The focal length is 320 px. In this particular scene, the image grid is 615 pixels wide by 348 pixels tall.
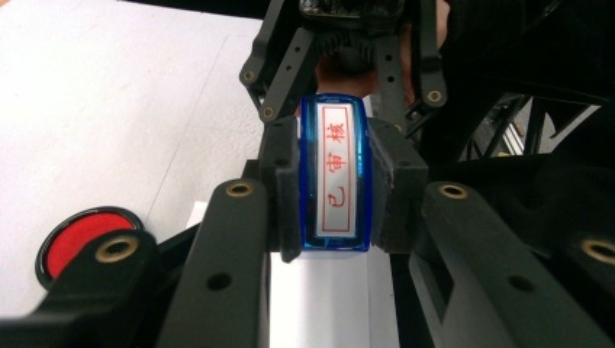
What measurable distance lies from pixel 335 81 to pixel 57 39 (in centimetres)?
39.5

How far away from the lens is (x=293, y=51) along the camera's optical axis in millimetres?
162

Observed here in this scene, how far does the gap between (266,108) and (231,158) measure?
152mm

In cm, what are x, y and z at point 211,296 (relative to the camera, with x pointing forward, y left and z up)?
(5.1, 1.6, -2.0)

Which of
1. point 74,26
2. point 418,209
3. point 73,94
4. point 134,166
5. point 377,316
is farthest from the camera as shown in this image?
point 74,26

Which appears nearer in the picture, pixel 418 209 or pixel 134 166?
pixel 418 209

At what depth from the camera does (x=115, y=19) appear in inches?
17.13

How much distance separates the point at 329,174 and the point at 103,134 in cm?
29.3

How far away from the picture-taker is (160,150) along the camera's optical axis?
0.990 feet

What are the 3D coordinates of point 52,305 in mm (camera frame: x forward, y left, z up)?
(49, 40, -21)

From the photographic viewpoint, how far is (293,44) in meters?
0.16

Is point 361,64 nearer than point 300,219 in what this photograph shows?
No

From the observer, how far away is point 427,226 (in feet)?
0.26

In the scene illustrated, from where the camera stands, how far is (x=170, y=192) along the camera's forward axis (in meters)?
0.27

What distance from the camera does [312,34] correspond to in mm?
162

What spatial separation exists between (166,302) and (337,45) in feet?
0.48

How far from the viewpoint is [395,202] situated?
8.8 centimetres

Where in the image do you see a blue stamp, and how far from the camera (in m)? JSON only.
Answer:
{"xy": [335, 174], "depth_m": 0.101}
